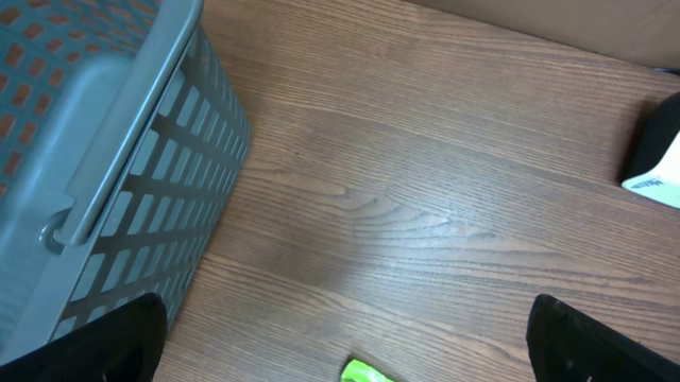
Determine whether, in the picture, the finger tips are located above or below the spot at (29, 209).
below
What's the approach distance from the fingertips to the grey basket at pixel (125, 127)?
7.7 centimeters
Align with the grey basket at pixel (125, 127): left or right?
left
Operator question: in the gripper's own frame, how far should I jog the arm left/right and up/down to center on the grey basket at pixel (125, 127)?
9.5 centimeters left, 3.1 centimeters up
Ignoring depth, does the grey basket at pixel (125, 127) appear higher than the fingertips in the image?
yes
